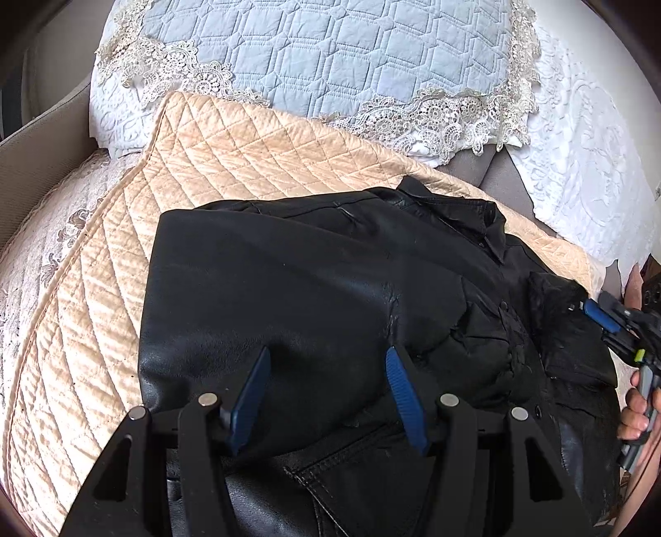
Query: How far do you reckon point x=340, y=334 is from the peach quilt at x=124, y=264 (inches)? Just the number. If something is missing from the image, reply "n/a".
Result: 6.6
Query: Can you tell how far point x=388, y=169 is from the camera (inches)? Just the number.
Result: 11.9
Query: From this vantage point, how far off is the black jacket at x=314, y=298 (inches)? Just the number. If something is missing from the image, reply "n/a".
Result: 6.3
